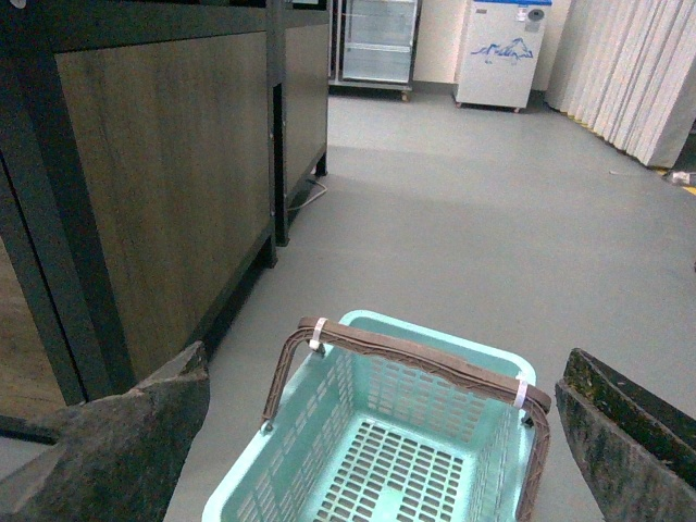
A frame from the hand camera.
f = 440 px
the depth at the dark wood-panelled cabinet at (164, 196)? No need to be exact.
583 millimetres
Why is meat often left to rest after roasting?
Resting helps the meat keep more of its juices when it is cut.
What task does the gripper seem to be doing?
Handling a basket
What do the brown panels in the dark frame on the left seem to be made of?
Wood or wood-effect board
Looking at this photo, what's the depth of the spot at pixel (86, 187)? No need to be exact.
430 millimetres
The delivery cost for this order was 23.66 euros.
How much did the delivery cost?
The delivery cost 23.66 euros.
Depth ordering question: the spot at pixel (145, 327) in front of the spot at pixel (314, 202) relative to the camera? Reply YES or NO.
YES
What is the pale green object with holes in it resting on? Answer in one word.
Floor
